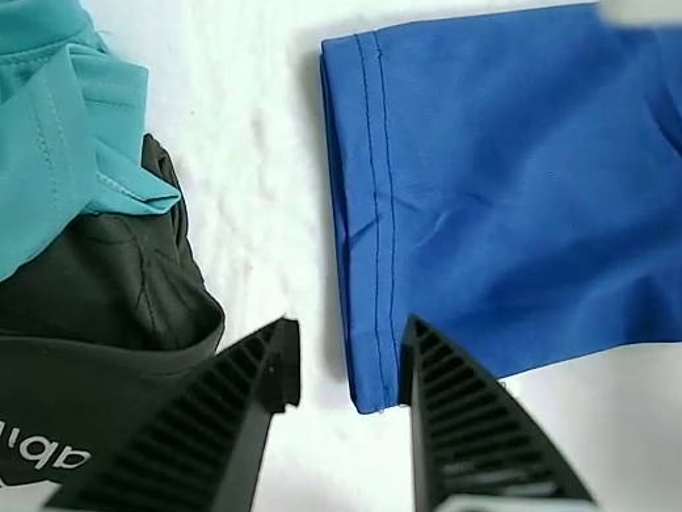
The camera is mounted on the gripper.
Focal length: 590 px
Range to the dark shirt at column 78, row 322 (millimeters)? It's 230 millimeters away.
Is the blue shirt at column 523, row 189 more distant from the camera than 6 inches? yes
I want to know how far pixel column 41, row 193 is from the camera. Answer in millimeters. Pixel column 41, row 193 sits about 191 millimeters away.
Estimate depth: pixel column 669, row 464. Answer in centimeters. Somewhere near 27.4 centimeters.
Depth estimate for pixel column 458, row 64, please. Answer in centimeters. Its depth is about 23.6 centimeters.
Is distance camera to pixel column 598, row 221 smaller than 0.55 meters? yes
